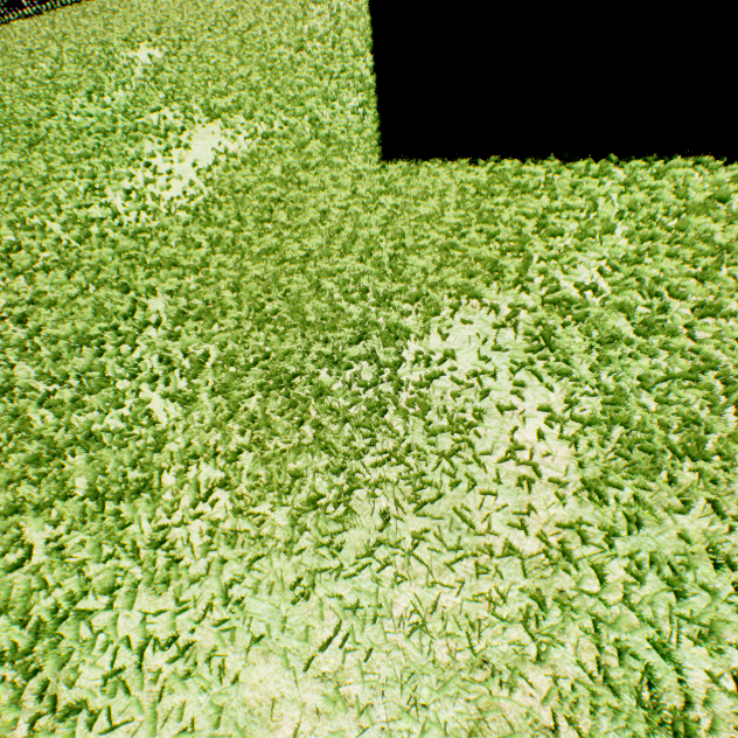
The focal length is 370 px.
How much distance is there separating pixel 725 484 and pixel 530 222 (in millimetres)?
2515

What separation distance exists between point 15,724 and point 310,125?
21.1ft

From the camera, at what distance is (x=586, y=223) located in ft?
10.9

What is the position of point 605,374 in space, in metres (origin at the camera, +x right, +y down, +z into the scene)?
(1.62, 0.04, 2.55)

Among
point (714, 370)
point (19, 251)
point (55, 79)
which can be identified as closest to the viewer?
point (714, 370)

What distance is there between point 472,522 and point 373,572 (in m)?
0.63

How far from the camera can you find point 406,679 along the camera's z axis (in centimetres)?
183

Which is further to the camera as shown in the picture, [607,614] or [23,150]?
[23,150]

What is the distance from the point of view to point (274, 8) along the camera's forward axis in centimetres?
950

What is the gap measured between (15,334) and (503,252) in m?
4.83

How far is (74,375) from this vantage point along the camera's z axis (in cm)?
328

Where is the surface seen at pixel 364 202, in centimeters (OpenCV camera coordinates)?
(-4, -178, 400)

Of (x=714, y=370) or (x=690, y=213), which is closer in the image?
(x=714, y=370)

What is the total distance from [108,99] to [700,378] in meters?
10.6

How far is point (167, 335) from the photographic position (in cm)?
336

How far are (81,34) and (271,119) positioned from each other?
36.0ft

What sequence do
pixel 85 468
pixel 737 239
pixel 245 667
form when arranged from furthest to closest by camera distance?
pixel 737 239
pixel 85 468
pixel 245 667

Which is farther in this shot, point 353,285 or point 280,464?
point 353,285

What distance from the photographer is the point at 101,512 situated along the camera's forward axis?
8.21ft

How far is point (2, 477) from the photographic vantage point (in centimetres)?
277

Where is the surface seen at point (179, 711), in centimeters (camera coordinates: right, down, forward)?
(-94, 170, 186)

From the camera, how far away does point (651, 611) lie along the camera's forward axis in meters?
1.83

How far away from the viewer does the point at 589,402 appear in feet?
8.04
